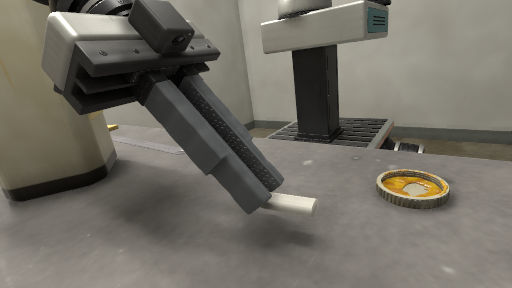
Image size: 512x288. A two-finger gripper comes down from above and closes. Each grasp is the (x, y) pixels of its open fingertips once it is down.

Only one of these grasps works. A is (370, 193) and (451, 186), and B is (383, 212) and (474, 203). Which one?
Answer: A

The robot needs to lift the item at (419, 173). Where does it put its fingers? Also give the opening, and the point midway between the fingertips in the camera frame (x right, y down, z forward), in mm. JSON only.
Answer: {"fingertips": [[365, 184], [464, 197]], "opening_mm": 81, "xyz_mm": [148, 44, 248]}

